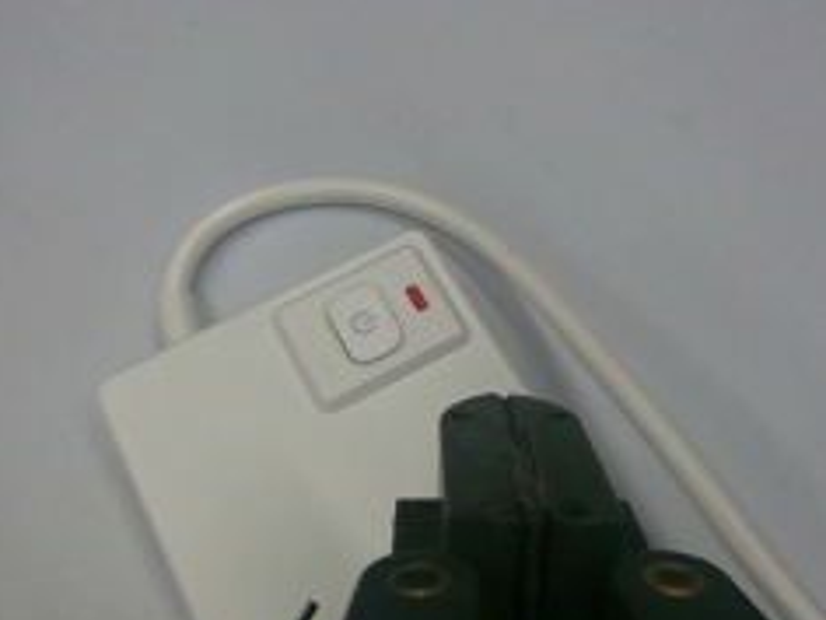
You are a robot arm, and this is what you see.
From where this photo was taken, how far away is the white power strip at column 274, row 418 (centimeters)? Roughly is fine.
17 cm.
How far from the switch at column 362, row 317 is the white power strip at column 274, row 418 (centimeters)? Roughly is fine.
3 cm.
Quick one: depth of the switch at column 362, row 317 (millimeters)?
172 mm.
